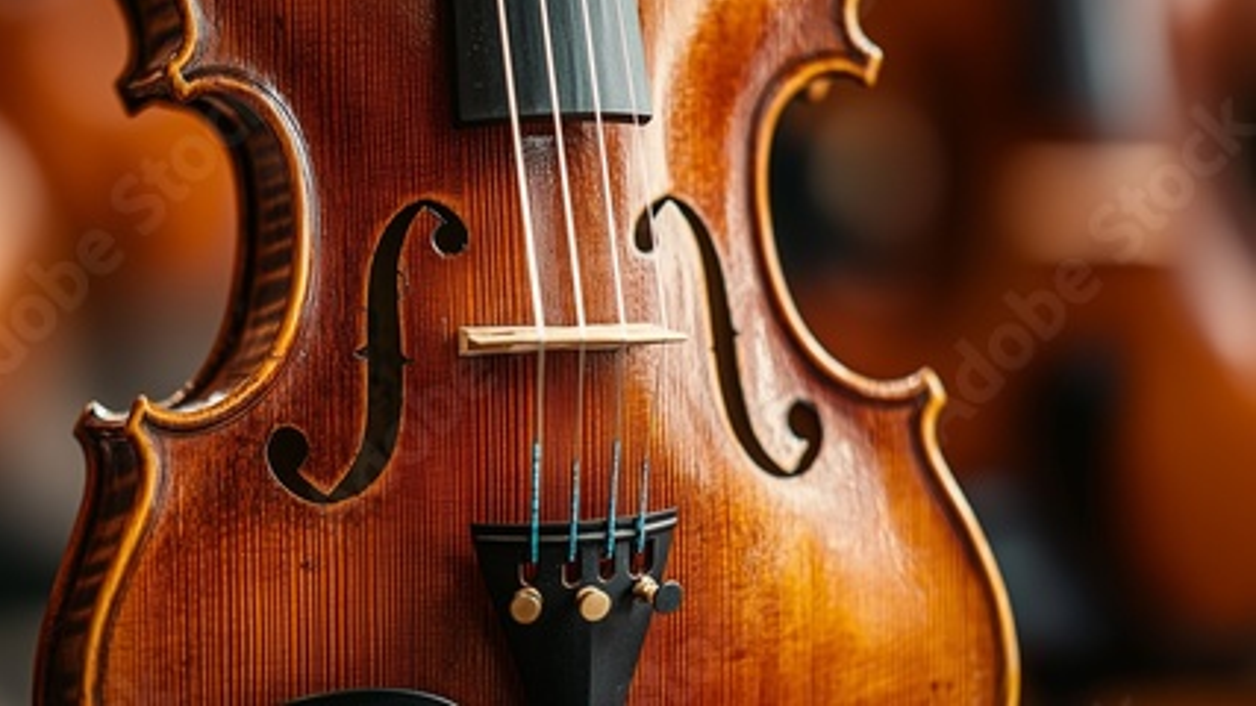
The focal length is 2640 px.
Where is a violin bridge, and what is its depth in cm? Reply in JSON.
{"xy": [563, 339], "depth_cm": 52.8}
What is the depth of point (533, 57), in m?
0.538
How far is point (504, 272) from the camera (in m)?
0.532
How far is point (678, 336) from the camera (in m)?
0.542
